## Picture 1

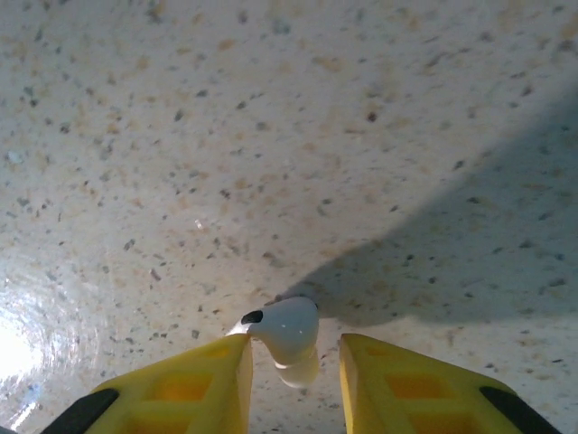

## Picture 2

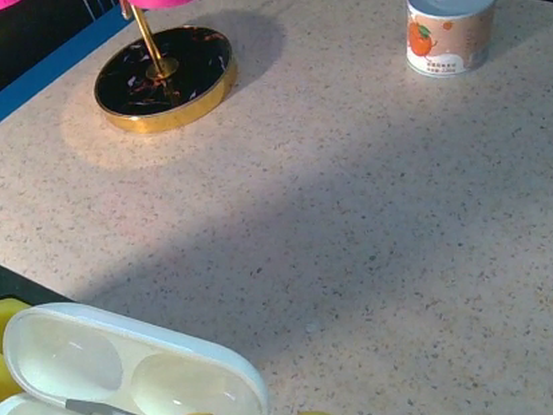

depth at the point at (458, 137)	453 mm
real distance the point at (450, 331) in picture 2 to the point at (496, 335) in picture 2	28 mm
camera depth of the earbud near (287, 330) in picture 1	92 mm
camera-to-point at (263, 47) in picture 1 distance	77 mm
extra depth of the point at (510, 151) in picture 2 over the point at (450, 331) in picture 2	88 mm
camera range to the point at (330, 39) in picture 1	74 mm
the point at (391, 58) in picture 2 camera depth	536 mm
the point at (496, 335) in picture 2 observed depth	337 mm
